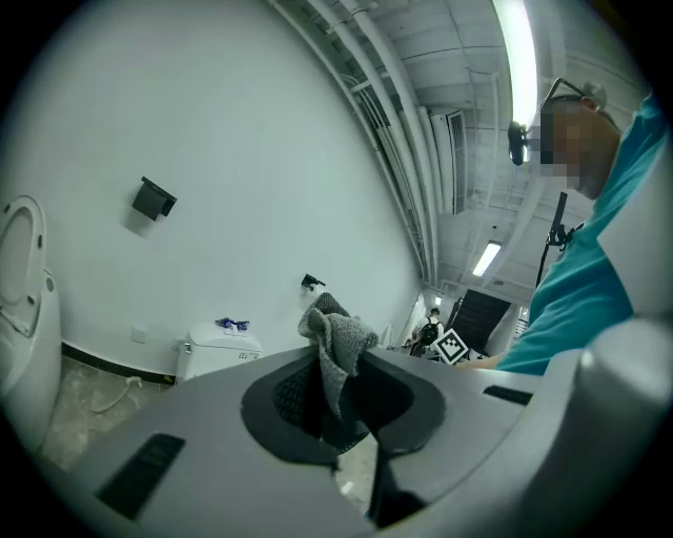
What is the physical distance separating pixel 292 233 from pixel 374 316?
2.047 metres

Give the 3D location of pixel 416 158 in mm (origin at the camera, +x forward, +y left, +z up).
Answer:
(1326, -811, 1098)

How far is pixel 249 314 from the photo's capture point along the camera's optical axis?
3.224 ft

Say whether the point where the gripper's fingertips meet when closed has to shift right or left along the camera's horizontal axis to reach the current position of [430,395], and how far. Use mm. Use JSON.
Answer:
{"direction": "right", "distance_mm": 30}

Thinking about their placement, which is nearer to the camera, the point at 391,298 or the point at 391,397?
the point at 391,397

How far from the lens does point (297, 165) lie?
956 millimetres

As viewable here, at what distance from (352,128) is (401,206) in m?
1.208

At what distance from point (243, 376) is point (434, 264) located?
3729 mm

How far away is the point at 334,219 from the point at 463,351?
1.265 metres

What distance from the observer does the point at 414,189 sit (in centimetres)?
167.0

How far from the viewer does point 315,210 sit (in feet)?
3.865

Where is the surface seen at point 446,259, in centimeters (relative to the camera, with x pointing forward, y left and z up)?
(322.6, -251.4, 16.9)

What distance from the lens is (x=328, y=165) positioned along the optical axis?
113.8cm

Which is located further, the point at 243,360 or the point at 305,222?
the point at 305,222

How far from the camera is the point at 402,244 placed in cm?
259.4

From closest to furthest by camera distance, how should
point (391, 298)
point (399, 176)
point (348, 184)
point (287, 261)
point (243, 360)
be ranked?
point (243, 360) → point (287, 261) → point (348, 184) → point (399, 176) → point (391, 298)

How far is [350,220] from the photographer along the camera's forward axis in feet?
4.927

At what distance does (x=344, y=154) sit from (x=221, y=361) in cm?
168.2

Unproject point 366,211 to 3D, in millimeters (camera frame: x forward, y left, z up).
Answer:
(1648, -321, 591)

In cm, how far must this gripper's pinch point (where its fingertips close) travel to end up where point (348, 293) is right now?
170.7

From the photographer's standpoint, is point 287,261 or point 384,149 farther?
point 384,149

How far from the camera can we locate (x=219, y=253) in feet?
2.504

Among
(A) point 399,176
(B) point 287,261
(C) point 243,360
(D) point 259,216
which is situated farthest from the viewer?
(A) point 399,176

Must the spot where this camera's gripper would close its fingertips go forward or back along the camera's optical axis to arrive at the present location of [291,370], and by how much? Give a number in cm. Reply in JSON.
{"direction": "back", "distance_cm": 4.1}

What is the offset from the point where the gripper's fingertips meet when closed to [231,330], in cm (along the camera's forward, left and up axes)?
(56.3, 52.6, -26.5)

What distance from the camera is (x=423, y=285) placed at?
4.652 metres

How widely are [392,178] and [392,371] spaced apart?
210.0cm
